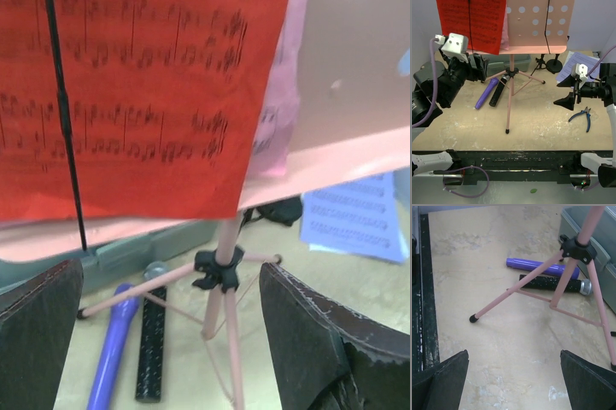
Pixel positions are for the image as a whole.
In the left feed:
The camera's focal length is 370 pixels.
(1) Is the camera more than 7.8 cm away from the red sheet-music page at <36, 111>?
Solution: Yes
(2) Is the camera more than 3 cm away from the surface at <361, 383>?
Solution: Yes
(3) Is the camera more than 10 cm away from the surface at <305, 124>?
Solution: Yes
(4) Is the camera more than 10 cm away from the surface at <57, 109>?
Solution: Yes
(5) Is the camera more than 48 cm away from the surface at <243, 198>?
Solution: No
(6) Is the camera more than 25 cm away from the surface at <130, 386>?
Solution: Yes
